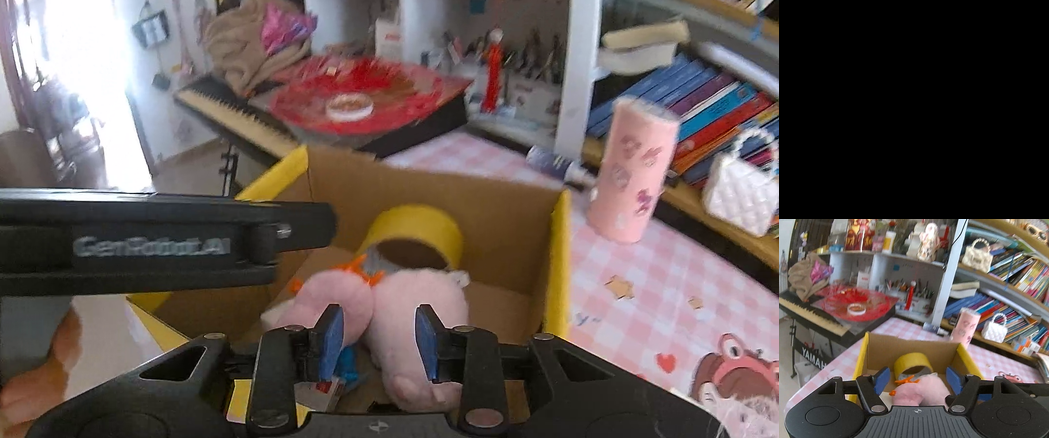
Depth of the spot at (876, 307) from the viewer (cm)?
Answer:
57.4 cm or so.
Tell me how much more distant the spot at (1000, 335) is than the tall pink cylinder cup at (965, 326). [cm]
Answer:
Depth difference is 9.4 cm.
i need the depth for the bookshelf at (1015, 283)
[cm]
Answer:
The depth is 50.0 cm.
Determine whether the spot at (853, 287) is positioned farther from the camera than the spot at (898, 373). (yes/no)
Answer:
Yes.
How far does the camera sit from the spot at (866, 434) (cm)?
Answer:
Estimated at 4.0 cm.
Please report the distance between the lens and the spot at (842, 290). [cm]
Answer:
The camera is 65.5 cm from the spot at (842, 290).
